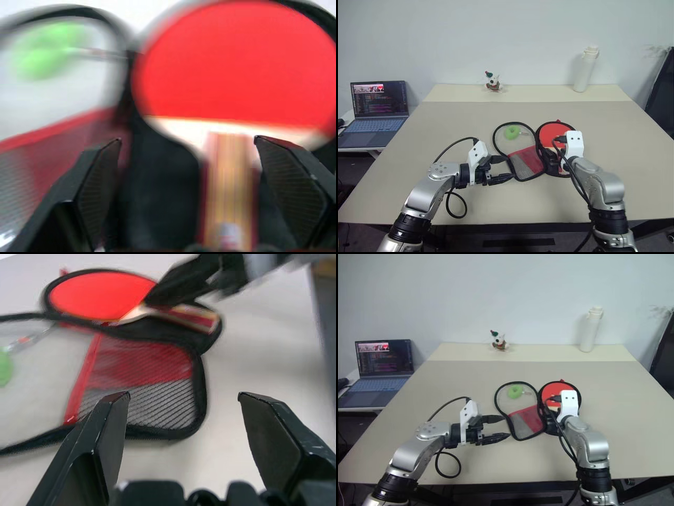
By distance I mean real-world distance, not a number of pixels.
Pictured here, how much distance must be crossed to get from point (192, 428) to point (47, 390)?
144mm

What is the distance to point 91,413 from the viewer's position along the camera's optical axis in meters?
0.072

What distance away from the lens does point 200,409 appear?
0.184 meters

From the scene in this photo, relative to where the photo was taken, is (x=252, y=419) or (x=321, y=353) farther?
(x=321, y=353)

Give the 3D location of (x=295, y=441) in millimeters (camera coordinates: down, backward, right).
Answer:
(18, -62, 39)

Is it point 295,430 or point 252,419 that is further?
point 252,419

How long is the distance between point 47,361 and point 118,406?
0.183 metres

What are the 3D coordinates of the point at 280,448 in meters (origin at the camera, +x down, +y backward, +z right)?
(0.023, -0.068, 0.037)

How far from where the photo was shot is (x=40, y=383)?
8.08 inches

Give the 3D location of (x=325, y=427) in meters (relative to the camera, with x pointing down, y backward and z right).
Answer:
(0.042, -0.184, 0.142)

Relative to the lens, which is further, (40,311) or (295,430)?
(40,311)

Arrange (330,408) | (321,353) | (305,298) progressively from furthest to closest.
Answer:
(305,298) → (321,353) → (330,408)

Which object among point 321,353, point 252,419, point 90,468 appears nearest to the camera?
point 90,468

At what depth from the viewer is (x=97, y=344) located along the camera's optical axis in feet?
0.760

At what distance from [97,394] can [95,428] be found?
0.435ft

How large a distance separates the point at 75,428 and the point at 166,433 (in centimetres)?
10.7

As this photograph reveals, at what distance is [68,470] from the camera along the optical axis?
0.055m

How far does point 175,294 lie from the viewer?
229 millimetres

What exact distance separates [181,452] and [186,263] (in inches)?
7.64

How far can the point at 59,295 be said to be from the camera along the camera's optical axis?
30.7 centimetres

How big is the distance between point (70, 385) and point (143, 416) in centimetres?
8.5

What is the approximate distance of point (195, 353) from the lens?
0.221 meters

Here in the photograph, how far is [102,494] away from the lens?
0.064 metres
